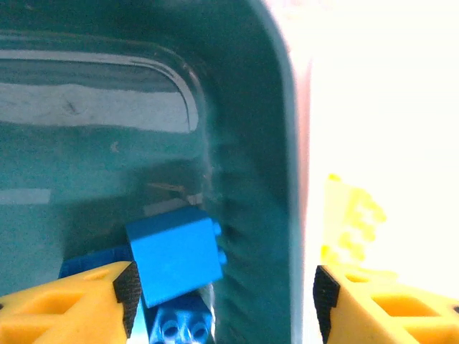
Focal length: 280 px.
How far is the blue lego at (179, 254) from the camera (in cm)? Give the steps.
Physical size ≈ 4.1 cm
Edges: (167, 212), (190, 290)
Size in pixels = √((190 − 167)² + (290 − 212)²) = 81 px
Distance = focal length × physical size ÷ size in pixels = 280 × 4.1 ÷ 81 = 14.2 cm
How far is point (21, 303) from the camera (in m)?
0.06
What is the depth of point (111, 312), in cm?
7.3
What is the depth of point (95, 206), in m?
0.14
